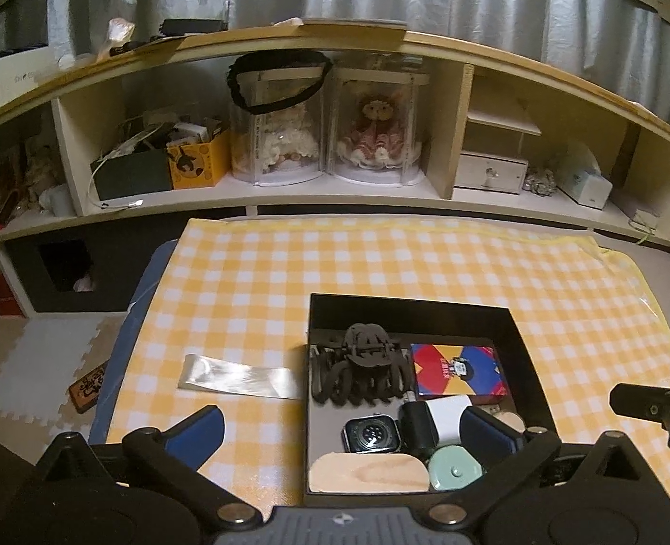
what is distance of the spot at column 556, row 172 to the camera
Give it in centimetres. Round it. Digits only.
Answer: 76
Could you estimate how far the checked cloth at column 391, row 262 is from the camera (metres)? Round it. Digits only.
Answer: 0.45
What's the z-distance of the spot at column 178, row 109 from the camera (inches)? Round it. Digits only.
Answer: 27
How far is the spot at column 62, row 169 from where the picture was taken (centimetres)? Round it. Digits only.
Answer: 61
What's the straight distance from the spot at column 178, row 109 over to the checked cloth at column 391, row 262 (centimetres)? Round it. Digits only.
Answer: 60
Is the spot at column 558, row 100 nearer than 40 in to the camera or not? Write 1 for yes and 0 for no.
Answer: 1
